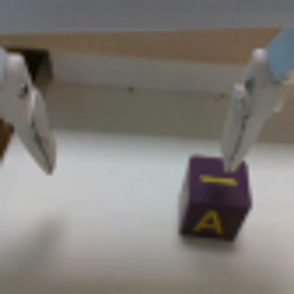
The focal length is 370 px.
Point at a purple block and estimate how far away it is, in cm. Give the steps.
Pixel: (215, 201)
Endpoints: (211, 234), (221, 161)
Span in the image = sqrt((221 - 211)**2 + (234 - 161)**2) = 74 px
Real span ~ 4.2 cm
Depth = focal length * real span / span in the image = 370 * 4.2 / 74 = 21.0 cm
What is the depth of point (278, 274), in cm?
21.1
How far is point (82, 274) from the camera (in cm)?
20.0
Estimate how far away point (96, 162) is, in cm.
25.4
